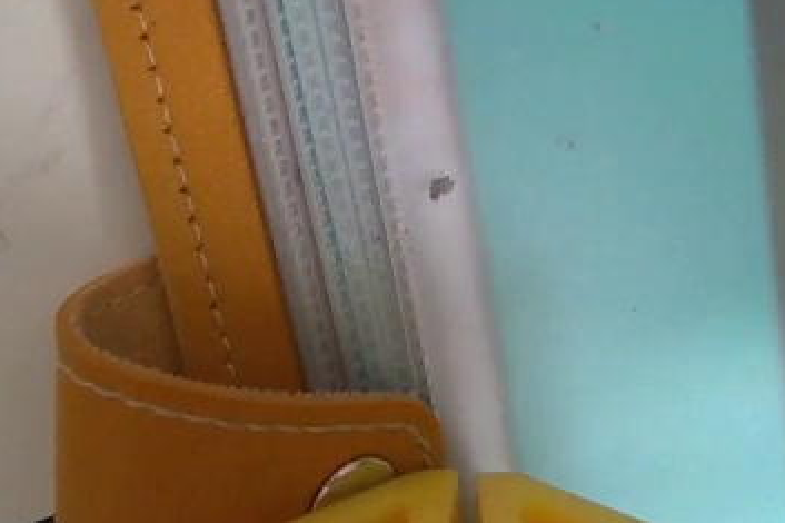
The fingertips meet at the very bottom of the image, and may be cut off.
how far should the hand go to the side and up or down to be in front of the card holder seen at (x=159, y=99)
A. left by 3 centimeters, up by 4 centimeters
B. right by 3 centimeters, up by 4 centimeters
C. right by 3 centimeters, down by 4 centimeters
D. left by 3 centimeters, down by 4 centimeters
A.
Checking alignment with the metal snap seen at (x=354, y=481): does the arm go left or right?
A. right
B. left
B.
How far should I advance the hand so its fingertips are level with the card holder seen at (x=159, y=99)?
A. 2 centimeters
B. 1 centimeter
B.
